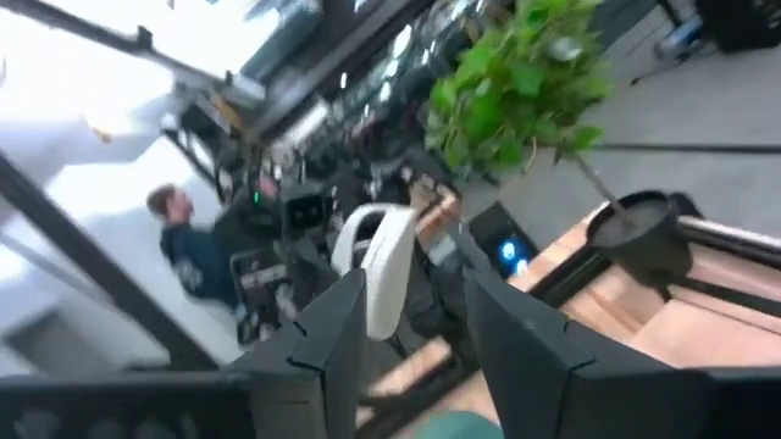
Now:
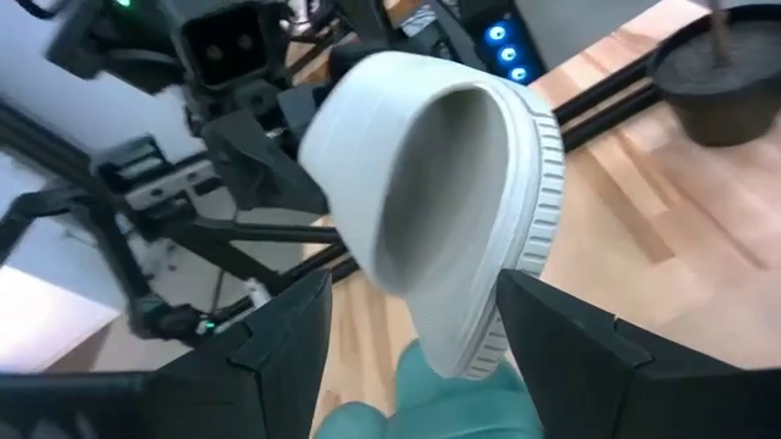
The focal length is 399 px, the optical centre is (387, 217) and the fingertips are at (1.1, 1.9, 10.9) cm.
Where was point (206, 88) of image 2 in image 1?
[292, 232]
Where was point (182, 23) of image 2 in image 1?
[286, 201]
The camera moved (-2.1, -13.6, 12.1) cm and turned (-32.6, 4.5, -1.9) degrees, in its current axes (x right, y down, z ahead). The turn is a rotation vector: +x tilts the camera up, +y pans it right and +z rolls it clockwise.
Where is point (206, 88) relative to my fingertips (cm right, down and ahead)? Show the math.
Match in image 1: (292, 232)
Lens distortion: small
Without the rotation = (292, 232) rotated by (32.6, -4.5, 1.9) degrees = (242, -25)
Disparity in y = -25 - 88 = -113 px
Pixels from centre = -25 - 217 = -242 px
Depth = (focal length * move down - pixels from centre * move ahead) / disparity = (399 * (-13.6) - (-242) * 12.1) / (-113) = (-5426.4 - (-2928.2)) / (-113) = -2498.2 / (-113) = 22.1 cm
Right of the camera = (x - centre x) * depth / focal length = (206 - 387) * 22.1 / 399 = -10.0 cm
Down from the camera = (y - centre y) * depth / focal length = (88 - 217) * 22.1 / 399 = -7.1 cm
From the fingertips = (right, down, depth) - fingertips = (-10.0, -7.1, 22.1) - (1.1, 1.9, 10.9) = (-11.1, -9.0, 11.2) cm
Between the fingers? no
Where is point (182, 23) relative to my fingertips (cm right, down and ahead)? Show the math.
Match in image 1: (286, 201)
Lens distortion: small
Without the rotation = (286, 201) rotated by (32.6, -4.5, 1.9) degrees = (229, -71)
Disparity in y = -71 - 23 = -94 px
Pixels from centre = -71 - 217 = -288 px
Depth = (focal length * move down - pixels from centre * move ahead) / disparity = (399 * (-13.6) - (-288) * 12.1) / (-94) = (-5426.4 - (-3484.8)) / (-94) = -1941.6 / (-94) = 20.7 cm
Right of the camera ≈ -10.8 cm
Down from the camera ≈ -10.2 cm
From the fingertips = (right, down, depth) - fingertips = (-10.8, -10.2, 20.7) - (1.1, 1.9, 10.9) = (-11.9, -12.1, 9.8) cm
Between the fingers? no
